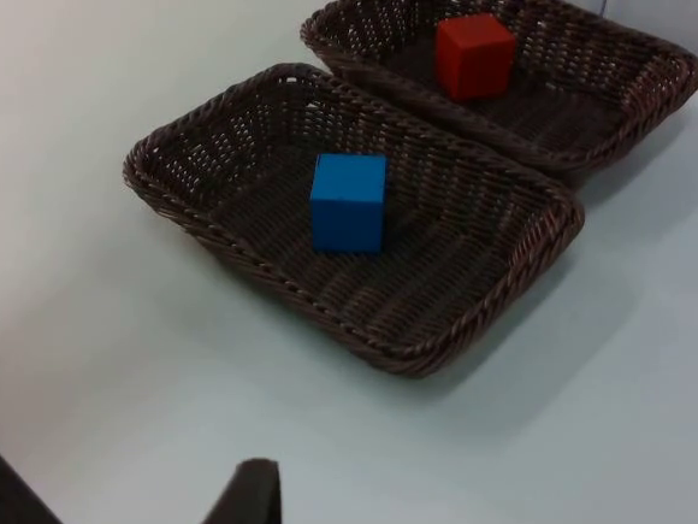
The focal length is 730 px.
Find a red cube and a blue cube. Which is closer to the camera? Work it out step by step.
Red cube: at (474, 46), depth: about 60.0 cm
Blue cube: at (349, 182), depth: about 50.9 cm
Compare the depths: 50.9 < 60.0
Closer: blue cube
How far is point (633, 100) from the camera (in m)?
0.612
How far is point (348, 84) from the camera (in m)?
0.587
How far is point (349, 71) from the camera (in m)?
0.594
